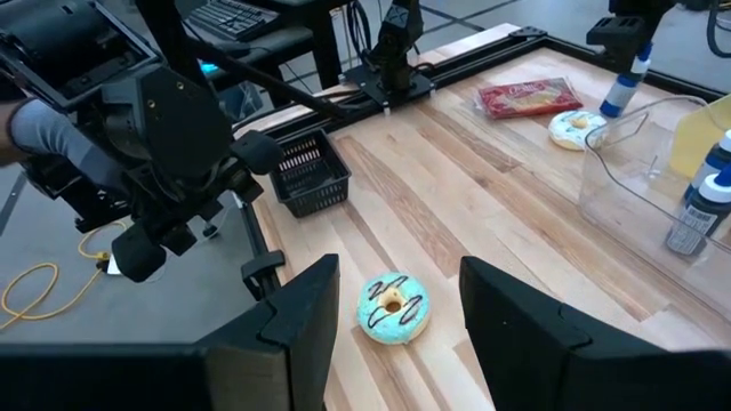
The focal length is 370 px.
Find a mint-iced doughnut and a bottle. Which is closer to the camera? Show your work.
Mint-iced doughnut: pixel (394, 297), depth ≈ 41.5 cm
Bottle: pixel (623, 90), depth ≈ 56.1 cm
Comparison: 41.5 < 56.1
Closer to the camera: mint-iced doughnut
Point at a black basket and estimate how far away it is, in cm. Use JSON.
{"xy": [311, 176], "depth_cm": 63.7}
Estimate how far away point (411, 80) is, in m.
0.774
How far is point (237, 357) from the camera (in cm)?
4.2
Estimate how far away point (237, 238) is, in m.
1.918
